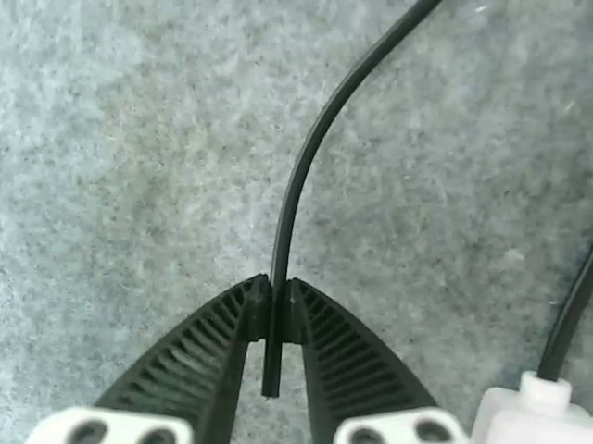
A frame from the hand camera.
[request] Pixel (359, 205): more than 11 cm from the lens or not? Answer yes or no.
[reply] Yes.
